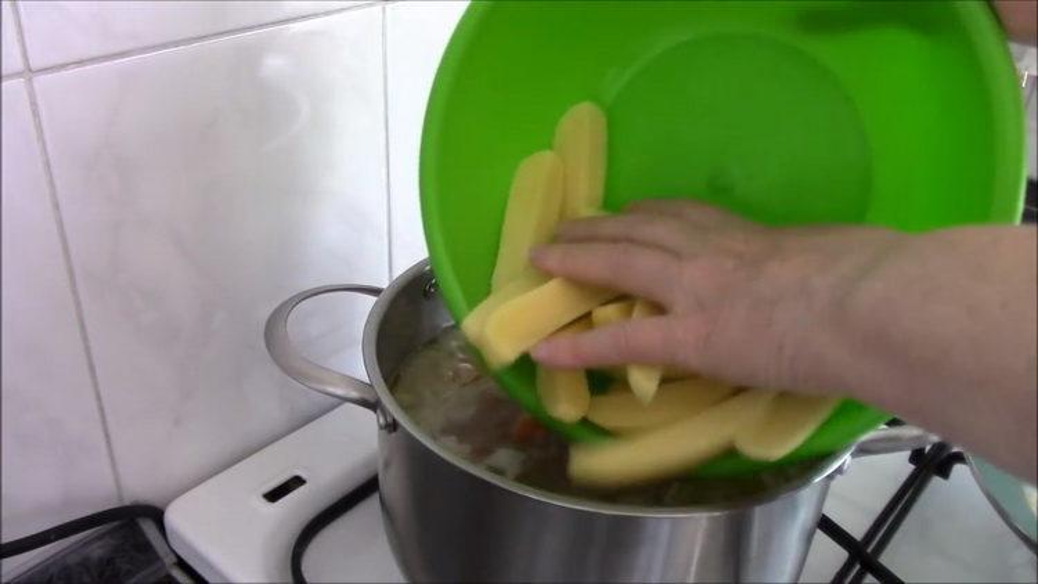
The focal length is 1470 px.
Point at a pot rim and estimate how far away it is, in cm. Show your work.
Location: (532, 491)
Edge pixels: (366, 367), (806, 487)
Size in pixels = sqrt((806 - 366)^2 + (487 - 367)^2) = 456 px
Actual size ≈ 22.8 cm
Depth = focal length * actual size / size in pixels = 1470 * 22.8 / 456 = 73.5 cm
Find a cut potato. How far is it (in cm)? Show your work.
Location: (666, 444)
Edge pixels: (572, 479), (774, 395)
Size in pixels = sqrt((774 - 572)^2 + (479 - 395)^2) = 219 px
Actual size ≈ 10.7 cm
Depth = focal length * actual size / size in pixels = 1470 * 10.7 / 219 = 71.8 cm
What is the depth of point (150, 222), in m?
0.770
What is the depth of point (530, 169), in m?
0.799
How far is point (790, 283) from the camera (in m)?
0.671
